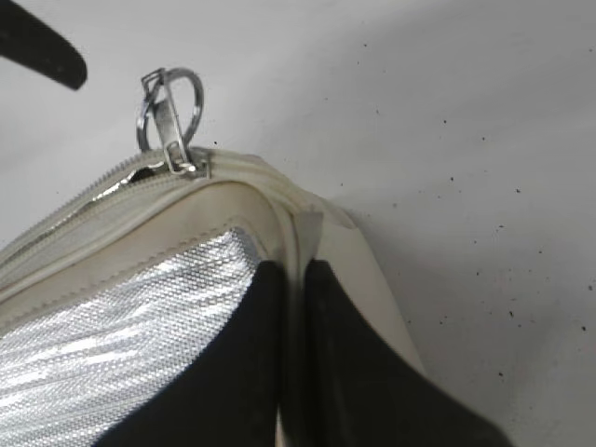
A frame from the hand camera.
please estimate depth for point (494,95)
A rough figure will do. It's about 9 inches away.
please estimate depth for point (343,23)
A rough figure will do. It's about 10 inches away.
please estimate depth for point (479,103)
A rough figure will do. It's about 9 inches away.
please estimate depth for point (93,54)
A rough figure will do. It's about 11 inches away.
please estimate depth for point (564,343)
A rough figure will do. It's about 8 inches away.
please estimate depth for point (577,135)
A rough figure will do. It's about 8 inches away.
